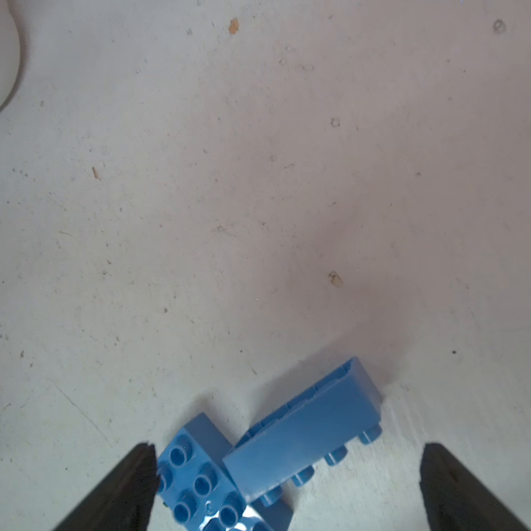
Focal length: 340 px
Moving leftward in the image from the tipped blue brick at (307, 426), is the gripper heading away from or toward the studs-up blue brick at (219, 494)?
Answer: toward
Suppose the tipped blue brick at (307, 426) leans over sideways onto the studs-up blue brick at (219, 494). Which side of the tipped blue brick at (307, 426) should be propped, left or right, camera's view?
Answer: left
